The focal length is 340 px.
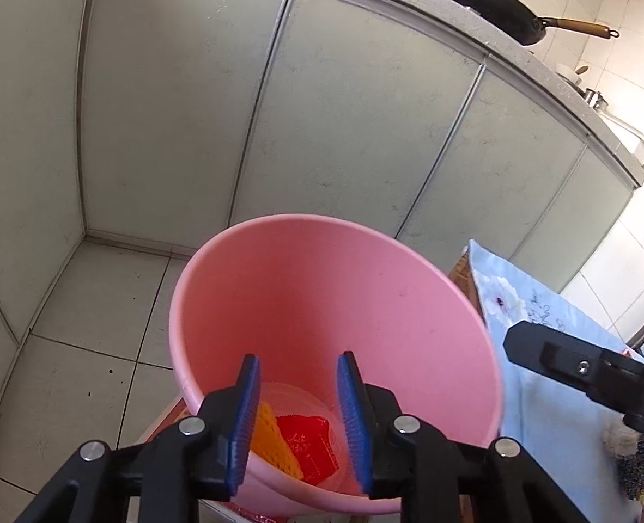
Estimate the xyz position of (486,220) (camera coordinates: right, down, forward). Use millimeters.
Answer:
(433, -111, 808)

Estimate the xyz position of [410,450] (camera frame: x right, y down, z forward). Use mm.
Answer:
(22, 45, 69)

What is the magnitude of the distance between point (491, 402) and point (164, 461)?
7.96 inches

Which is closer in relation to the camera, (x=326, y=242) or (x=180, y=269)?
(x=326, y=242)

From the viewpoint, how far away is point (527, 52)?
503 mm

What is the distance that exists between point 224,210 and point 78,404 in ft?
1.725

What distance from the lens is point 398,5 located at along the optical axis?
0.469 metres

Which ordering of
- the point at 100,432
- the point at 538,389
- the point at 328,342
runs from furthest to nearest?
the point at 100,432, the point at 328,342, the point at 538,389

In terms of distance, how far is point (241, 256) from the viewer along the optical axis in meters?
0.243

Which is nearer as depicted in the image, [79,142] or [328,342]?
[328,342]

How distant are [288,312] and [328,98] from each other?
450mm

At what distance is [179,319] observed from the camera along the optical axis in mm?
158

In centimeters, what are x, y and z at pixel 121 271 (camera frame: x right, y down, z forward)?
(-49.8, 1.9, 73.1)

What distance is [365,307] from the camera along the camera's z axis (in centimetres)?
32.2

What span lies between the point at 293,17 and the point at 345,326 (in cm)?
52.3

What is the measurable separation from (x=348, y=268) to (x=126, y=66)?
57.9 cm

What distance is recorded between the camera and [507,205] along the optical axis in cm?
78.0

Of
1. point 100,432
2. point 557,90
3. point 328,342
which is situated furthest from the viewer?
point 557,90

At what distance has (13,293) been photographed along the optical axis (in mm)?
413

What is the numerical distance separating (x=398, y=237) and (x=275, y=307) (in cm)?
57.3

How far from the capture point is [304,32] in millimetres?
500

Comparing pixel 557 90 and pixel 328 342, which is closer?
pixel 328 342

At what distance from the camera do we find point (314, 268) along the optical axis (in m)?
0.301
